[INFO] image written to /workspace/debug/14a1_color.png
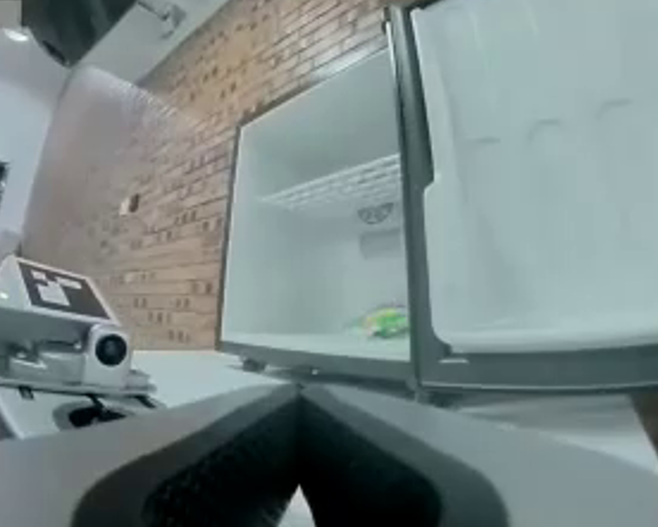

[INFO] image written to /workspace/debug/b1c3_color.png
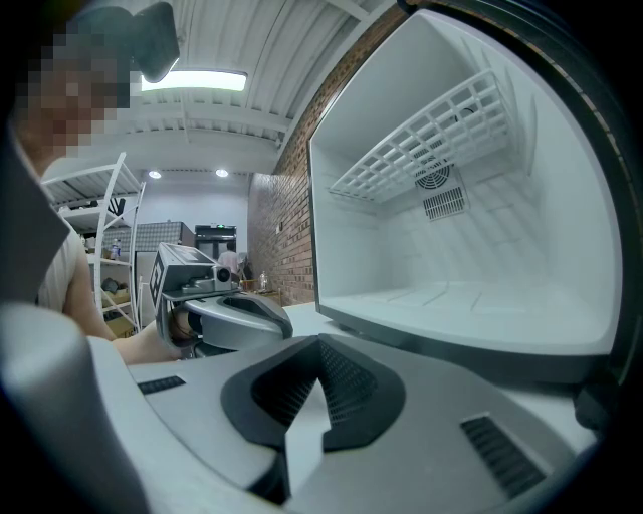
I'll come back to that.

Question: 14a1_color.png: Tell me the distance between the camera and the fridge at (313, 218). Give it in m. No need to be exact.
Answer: 0.74

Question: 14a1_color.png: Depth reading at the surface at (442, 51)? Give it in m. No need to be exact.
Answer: 0.32

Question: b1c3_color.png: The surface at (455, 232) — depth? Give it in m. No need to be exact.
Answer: 0.24

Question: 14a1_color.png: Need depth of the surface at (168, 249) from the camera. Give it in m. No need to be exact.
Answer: 1.47

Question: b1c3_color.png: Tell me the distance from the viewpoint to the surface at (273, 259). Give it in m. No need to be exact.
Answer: 2.09

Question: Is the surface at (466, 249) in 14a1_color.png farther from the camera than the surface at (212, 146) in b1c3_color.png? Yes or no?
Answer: No

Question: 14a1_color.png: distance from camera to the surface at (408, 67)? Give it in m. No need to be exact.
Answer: 0.34

